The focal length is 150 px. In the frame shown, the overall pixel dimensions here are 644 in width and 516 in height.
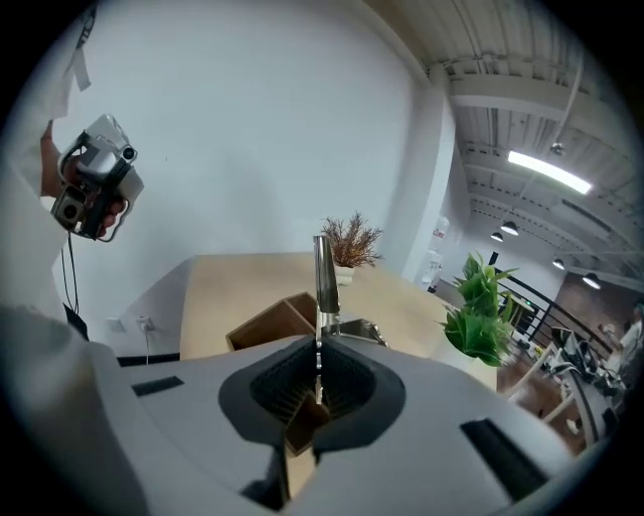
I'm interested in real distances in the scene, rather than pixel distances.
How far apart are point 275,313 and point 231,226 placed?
0.540 m

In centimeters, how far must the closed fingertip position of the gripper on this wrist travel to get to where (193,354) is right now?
28.3

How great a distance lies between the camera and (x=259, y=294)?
440 mm

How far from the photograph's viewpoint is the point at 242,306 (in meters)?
0.373

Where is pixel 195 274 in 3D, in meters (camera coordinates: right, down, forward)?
(-0.430, 0.054, 0.439)

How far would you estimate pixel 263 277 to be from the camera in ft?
1.771

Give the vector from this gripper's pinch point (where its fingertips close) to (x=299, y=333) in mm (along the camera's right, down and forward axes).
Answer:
(-28, 72, 134)

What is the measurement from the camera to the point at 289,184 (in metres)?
0.697

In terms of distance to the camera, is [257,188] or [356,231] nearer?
[356,231]

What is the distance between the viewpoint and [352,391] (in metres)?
0.069

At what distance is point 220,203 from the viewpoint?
55.5cm

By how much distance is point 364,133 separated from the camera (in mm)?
796

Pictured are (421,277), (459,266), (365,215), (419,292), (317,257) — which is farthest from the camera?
(459,266)

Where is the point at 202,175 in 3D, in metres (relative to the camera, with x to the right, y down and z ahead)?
(-0.462, -0.328, 0.467)

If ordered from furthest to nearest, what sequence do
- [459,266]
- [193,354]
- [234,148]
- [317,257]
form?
[459,266], [234,148], [193,354], [317,257]

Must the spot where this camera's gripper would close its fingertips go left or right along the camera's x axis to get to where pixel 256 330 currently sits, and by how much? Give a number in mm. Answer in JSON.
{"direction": "left", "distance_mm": 105}

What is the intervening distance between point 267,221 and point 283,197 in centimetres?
14.3

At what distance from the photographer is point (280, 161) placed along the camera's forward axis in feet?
2.042

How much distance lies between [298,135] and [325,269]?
0.778m

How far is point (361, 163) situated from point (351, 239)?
674mm

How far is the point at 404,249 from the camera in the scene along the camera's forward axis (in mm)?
1304

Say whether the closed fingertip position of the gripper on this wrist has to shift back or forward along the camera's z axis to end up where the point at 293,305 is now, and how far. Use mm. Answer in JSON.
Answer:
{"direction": "forward", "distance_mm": 179}

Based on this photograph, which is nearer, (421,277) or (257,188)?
(257,188)

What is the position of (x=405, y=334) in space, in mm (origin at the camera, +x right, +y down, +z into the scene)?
(255, 225, 394)

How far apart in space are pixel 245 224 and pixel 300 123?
1.818ft

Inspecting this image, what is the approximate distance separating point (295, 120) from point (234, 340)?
2.818ft

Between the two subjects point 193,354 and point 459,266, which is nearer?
point 193,354
